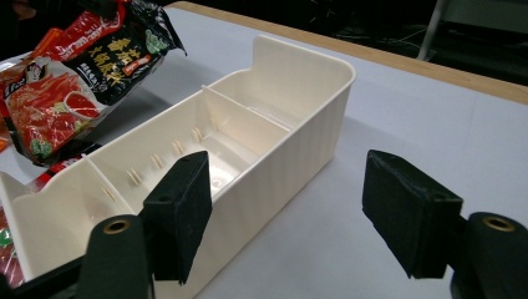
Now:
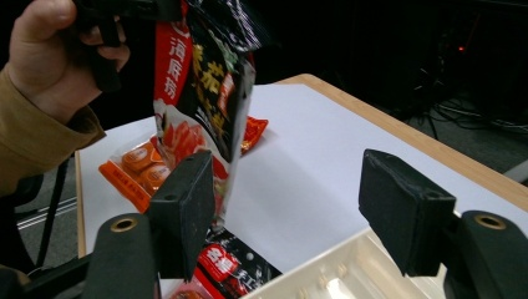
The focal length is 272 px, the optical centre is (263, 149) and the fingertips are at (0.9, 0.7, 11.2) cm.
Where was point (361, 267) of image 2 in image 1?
[218, 129]
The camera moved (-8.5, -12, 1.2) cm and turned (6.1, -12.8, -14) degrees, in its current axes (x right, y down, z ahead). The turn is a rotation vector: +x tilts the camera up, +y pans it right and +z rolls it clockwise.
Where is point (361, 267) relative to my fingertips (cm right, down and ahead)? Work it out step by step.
In image 1: (218, 129)
Lens distortion: small
Corrected for the turn = (218, 129) rotated by (-6.1, 12.8, 14) degrees = (281, 155)
Disparity in y = 155 − 267 = -112 px
Pixels from centre = 155 − 149 = 6 px
Depth = (focal length × move down − pixels from centre × move ahead) / disparity = (272 × (-12) − 6 × 1.2) / (-112) = (-3264 − 7.2) / (-112) = -3271.2 / (-112) = 29.2 cm
Right of the camera ≈ 10.6 cm
Down from the camera ≈ 12.8 cm
From the fingertips = (right, down, depth) − fingertips = (10.6, 12.8, 29.2) − (0.9, 0.7, 11.2) = (9.7, 12.1, 18.0) cm
Would the fingertips close on that exact spot? no
